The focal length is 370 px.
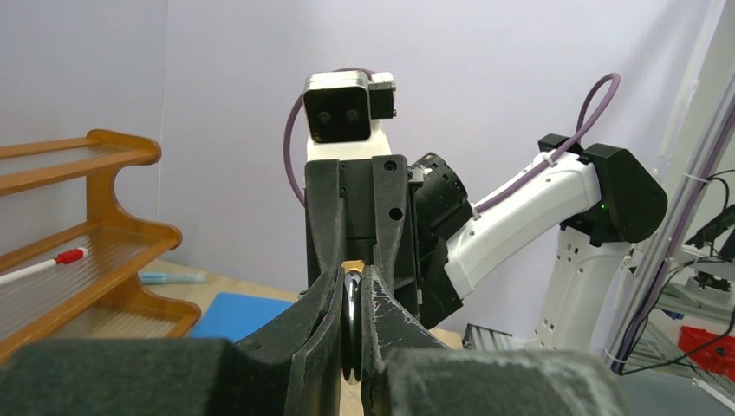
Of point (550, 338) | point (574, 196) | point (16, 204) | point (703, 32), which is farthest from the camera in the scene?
point (703, 32)

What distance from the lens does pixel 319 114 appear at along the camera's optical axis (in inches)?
9.34

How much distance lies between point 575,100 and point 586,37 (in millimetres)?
108

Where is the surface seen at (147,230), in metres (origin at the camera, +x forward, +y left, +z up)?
(0.590, 0.359, -0.029)

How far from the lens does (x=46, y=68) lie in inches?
19.76

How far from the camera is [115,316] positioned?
62.2 centimetres

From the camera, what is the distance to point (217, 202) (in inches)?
31.73

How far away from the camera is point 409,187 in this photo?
240 millimetres

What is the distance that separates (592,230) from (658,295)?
0.47 metres

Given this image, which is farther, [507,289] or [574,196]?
[507,289]

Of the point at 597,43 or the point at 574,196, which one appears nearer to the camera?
the point at 574,196

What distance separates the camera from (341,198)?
0.22m

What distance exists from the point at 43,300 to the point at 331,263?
41.8 centimetres

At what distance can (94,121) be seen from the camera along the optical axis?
0.59m

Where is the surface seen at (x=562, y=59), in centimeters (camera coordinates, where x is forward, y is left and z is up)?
(67.4, -34.5, 27.8)

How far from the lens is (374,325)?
8.5 cm

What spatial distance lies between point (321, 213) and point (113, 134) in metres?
0.51
